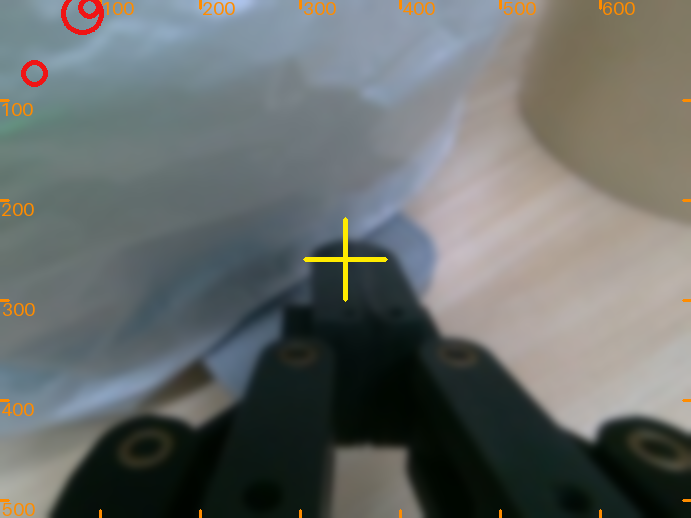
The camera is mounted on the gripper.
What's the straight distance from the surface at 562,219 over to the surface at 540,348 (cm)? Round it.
5
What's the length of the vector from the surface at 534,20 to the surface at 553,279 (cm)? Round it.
16
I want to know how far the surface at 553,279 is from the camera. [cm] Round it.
16
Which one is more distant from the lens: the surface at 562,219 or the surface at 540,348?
surface at 562,219
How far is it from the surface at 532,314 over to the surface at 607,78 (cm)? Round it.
8
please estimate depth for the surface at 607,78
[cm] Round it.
15
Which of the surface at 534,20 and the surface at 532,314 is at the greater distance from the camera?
surface at 534,20
